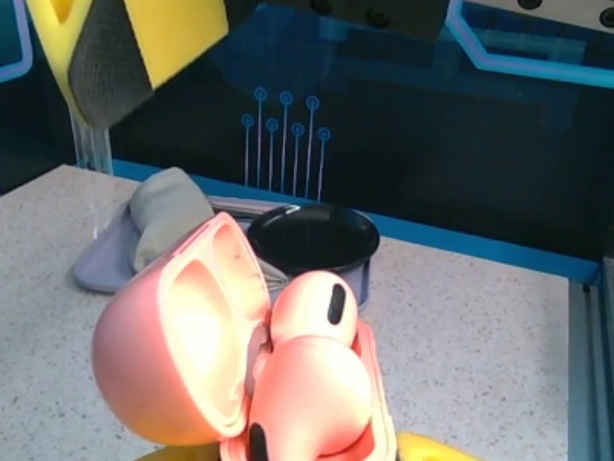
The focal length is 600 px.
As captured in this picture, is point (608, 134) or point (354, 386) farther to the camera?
point (608, 134)

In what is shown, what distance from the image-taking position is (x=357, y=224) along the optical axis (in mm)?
700

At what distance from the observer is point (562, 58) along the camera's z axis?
644 millimetres

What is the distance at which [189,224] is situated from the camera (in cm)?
67.0

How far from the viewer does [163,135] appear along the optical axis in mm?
879

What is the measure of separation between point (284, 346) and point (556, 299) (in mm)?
623

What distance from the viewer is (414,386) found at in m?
0.504

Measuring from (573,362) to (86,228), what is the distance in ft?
1.819

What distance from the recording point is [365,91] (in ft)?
2.423

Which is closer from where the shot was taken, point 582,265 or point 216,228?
point 216,228

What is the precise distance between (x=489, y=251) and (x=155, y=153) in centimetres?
50.1

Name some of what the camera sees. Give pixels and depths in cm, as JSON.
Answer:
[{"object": "black bowl", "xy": [311, 238], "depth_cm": 68.8}, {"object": "grey cloth", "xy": [160, 215], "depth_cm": 66.1}]

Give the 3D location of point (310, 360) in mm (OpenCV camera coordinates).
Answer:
(0, 15, 70)

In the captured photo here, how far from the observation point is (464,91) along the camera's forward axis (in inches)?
27.35

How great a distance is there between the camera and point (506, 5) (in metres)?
0.151

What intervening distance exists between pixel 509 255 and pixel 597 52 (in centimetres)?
24.7

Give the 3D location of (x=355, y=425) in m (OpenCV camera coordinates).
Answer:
(0.006, 0.023, 0.070)

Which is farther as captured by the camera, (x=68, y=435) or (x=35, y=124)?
(x=35, y=124)
